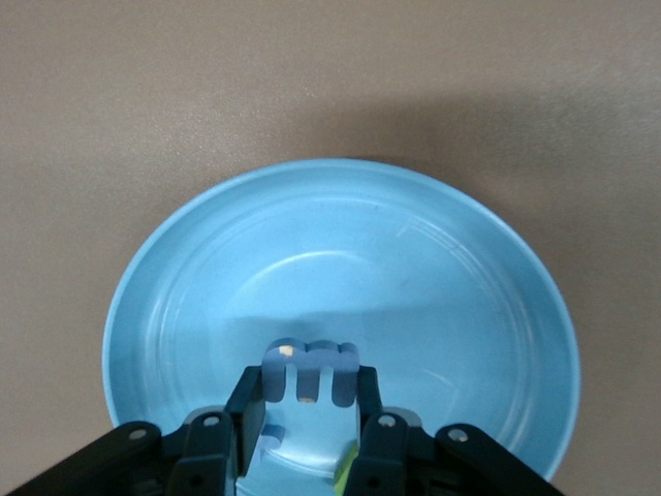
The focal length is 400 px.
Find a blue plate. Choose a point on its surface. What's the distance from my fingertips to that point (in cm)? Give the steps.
Where the fingertips would meet: pixel (308, 403), depth ≈ 16.4 cm
Blue plate: pixel (370, 255), depth ≈ 17.3 cm
Ahead = object depth - fingertip depth = 17.3 - 16.4 = 0.9 cm
Right of the fingertips ≈ 2.6 cm
Down from the fingertips ≈ -6.1 cm
Total distance = √(ahead² + right² + down²) = √(0.9² + 2.6² + (-6.1)²) = 6.7 cm
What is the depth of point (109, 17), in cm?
16.1
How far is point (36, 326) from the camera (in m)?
0.200
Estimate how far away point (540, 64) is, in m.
0.155
